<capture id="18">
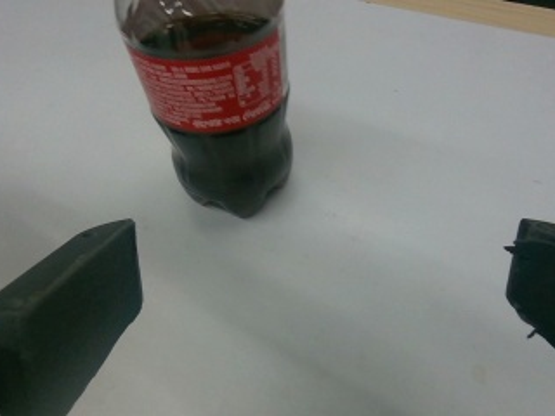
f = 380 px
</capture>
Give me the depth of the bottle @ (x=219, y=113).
5.6 in
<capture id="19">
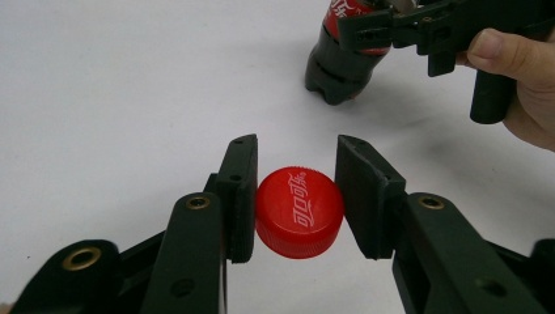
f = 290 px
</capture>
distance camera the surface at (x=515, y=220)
10.2 in
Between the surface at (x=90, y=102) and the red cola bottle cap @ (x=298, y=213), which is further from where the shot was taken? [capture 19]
The surface at (x=90, y=102)
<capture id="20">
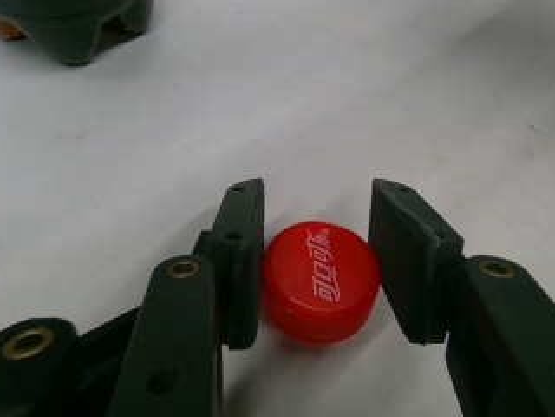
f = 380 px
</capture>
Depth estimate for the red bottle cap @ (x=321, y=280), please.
3.7 in
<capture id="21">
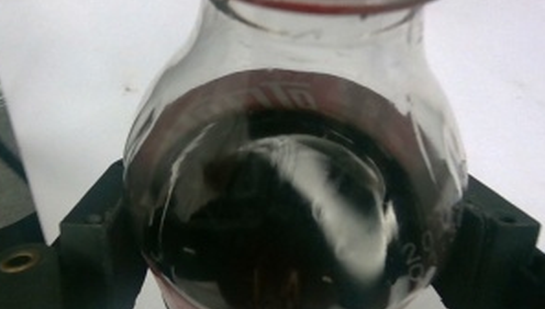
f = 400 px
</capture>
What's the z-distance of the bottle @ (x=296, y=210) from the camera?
2.6 in
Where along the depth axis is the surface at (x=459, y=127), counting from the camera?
10.3 in
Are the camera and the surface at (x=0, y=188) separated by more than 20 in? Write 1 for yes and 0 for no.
1
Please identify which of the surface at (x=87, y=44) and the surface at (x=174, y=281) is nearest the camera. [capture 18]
The surface at (x=174, y=281)
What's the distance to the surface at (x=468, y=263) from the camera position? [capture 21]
3.2 in
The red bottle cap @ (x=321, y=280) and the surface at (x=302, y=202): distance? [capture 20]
2.6 in
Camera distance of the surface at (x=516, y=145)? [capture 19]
12.5 in
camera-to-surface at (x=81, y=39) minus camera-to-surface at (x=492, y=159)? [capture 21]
3.0 in
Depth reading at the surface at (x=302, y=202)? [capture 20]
6.1 in
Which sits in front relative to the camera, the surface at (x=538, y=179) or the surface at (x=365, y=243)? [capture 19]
The surface at (x=365, y=243)
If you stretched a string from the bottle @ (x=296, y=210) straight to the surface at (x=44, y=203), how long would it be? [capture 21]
8.7 in
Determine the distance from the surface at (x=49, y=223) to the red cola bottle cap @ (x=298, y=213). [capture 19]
6.4 in
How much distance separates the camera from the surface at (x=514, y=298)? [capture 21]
3.0 in
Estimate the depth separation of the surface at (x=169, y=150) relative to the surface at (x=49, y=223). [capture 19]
1.7 in
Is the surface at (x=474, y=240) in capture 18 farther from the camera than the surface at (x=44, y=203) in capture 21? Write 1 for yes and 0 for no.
0
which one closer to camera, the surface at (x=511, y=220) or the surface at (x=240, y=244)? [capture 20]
The surface at (x=240, y=244)
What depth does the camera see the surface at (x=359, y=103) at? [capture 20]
7.1 in
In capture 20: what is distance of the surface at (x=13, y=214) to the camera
5.6 in
